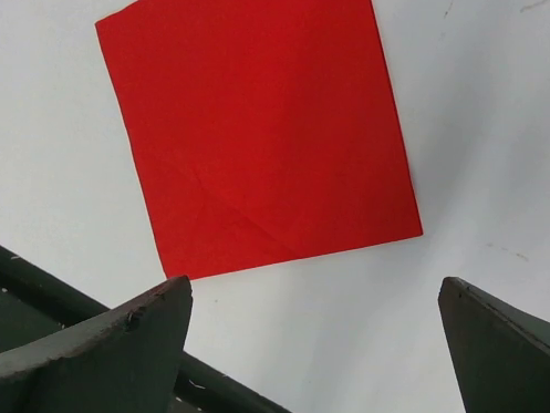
> Is the red napkin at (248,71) positioned to the left or right of the gripper in this frame?
Left
> Ignoring left-right and up-down, how far ahead of the fingers along the gripper's axis is the red napkin? (in centimeters) Round it.
18cm
